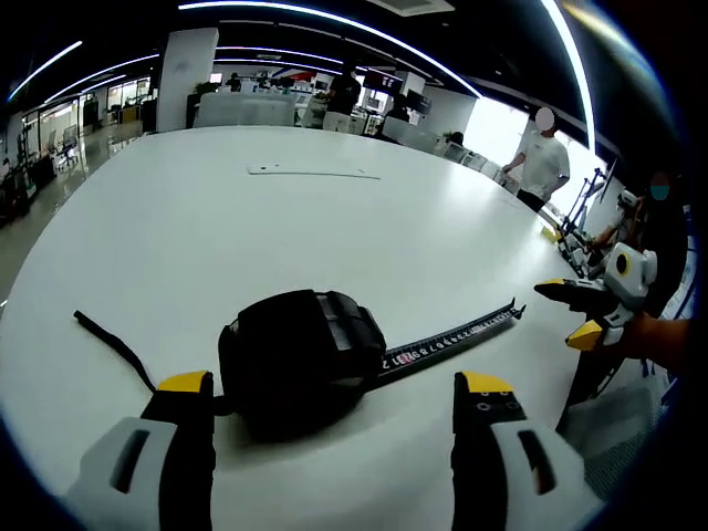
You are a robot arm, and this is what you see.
What is the distance between the camera and the surface at (167,385)? Reply in plain English.
Around 7 centimeters.
Give the depth of the surface at (429,314) relative to the camera. Reply in plain English.
Roughly 23 centimeters.
The surface at (226,177) closer than 57 centimeters to the lens?
Yes
quick check: the surface at (406,280) or the surface at (371,123) closer to cam? Reply in plain English.
The surface at (406,280) is nearer.
is the surface at (488,200) closer than 60 centimeters to the camera
No
Along the viewing direction, how far away is the surface at (243,177)? Reply in plain English.
36 centimeters, roughly.
